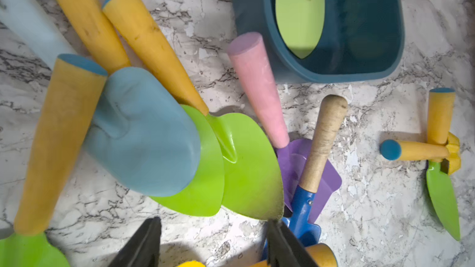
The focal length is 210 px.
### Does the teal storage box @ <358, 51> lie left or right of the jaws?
I'm going with right.

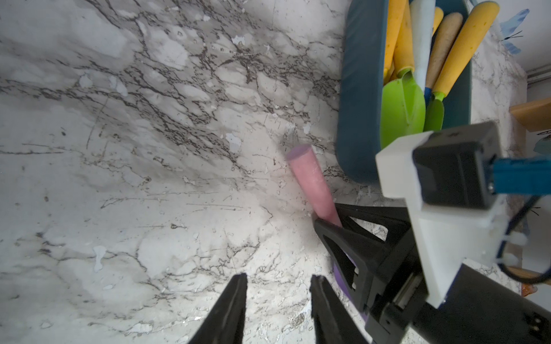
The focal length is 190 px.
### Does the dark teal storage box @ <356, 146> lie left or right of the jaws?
I'm going with right.

